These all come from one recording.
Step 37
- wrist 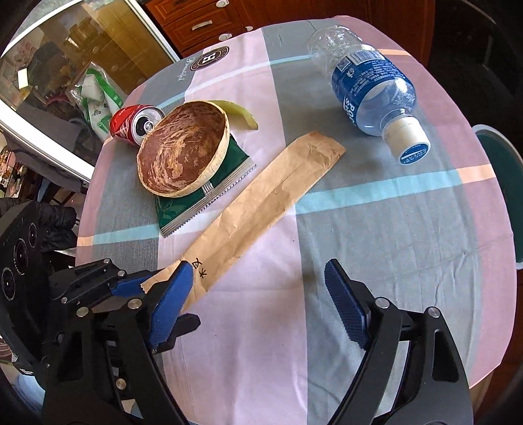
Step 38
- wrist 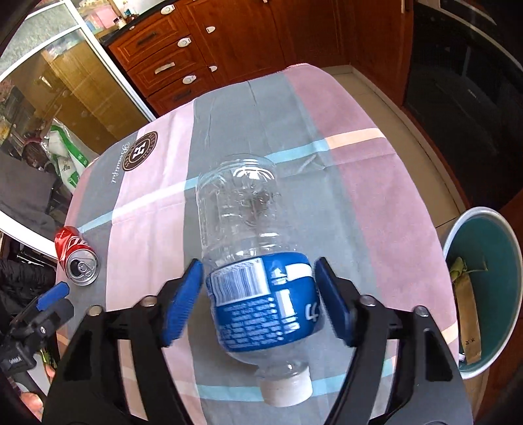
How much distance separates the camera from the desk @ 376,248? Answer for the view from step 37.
About 120 millimeters.

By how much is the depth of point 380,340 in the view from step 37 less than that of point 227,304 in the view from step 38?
41 millimeters.

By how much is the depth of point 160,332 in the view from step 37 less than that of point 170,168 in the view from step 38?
168 millimeters.

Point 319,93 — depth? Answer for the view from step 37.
About 179 millimeters.

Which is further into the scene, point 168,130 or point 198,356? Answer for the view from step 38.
Point 168,130.

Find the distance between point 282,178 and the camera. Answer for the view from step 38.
About 184 millimeters.

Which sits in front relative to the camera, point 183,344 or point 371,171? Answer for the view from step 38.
Point 183,344.

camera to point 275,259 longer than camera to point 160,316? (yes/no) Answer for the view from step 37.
Yes.

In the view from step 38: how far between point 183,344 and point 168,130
About 292 millimeters.

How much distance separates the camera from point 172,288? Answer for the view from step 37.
About 89 millimeters.

